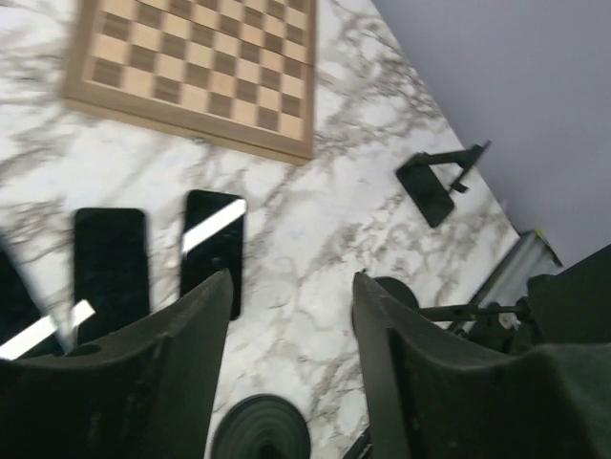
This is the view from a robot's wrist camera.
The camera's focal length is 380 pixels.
Question: Under 30 inches from my fingertips to the marble at (327, 219)?
Answer: Yep.

Question: State the distance between the gripper fingertips and the black phone at (29, 332). Roughly is fine. Tell me briefly.
Answer: Distance is 12 inches.

